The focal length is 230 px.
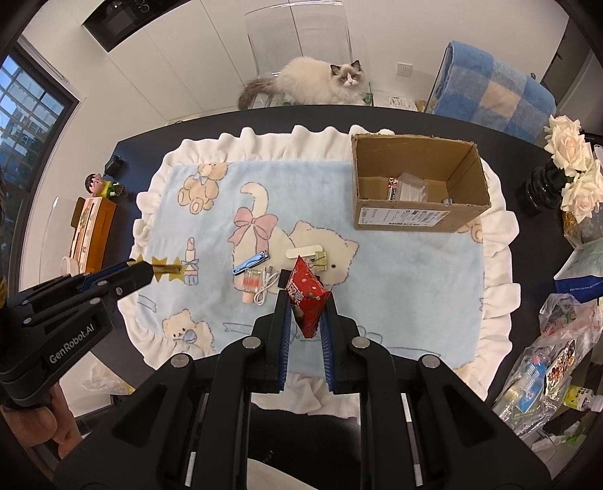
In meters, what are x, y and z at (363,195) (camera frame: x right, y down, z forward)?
(0.110, -0.078, 0.403)

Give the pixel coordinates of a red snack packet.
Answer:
[306,297]

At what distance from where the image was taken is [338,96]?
0.788 m

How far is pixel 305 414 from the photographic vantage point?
329 millimetres

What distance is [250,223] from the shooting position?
43.8 centimetres

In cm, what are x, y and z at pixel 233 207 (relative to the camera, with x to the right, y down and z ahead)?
(-13.9, -6.3, 45.2)

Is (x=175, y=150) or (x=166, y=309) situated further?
(x=175, y=150)

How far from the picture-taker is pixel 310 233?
41.1 cm

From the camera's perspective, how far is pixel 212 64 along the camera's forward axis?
105.9 centimetres

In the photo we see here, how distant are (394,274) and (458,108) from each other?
1.994 feet

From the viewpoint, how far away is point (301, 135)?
0.453 meters

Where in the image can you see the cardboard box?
[414,221]

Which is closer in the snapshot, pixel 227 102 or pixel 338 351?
pixel 338 351

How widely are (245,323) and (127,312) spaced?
33.5cm

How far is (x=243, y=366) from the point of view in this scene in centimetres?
6.6

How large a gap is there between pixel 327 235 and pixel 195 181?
32.5cm

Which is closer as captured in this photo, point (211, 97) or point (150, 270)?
point (150, 270)

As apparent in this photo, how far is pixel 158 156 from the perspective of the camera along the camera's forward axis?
56.5 centimetres

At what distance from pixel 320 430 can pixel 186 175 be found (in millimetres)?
616
